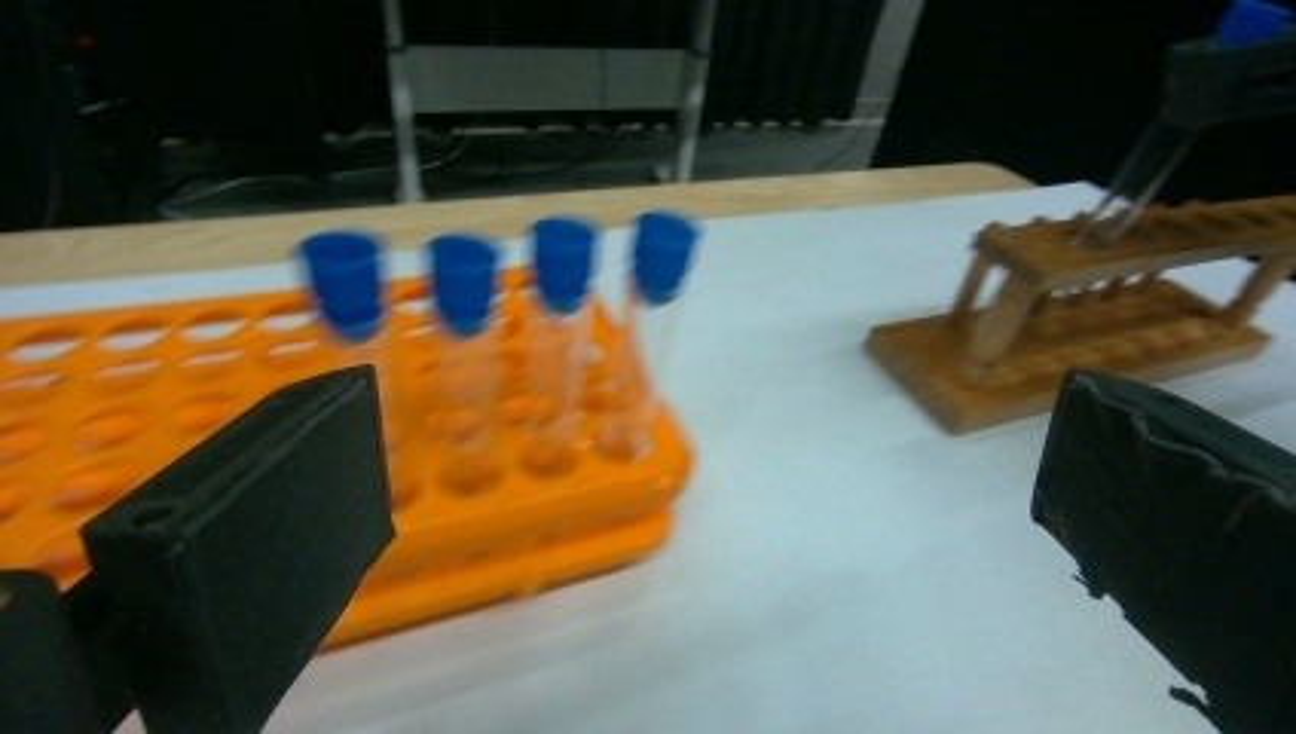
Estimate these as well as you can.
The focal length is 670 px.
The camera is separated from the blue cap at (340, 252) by 13.1 centimeters.
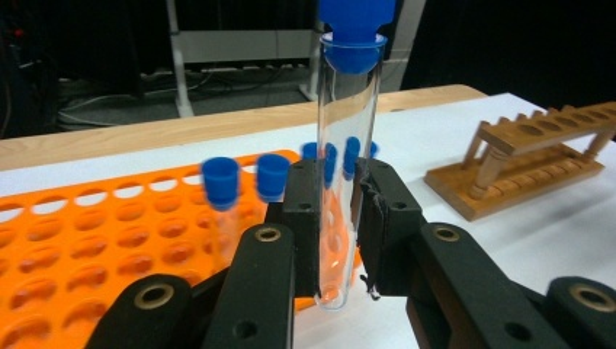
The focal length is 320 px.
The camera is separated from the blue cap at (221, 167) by 13.1 centimeters.
